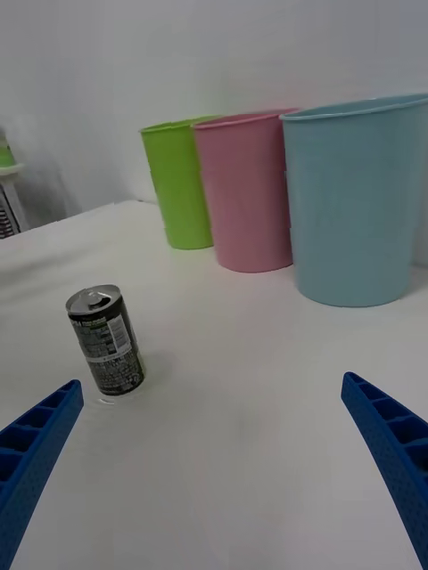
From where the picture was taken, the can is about 32 centimeters away.
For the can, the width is 5 centimeters.
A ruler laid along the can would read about 11 centimeters.
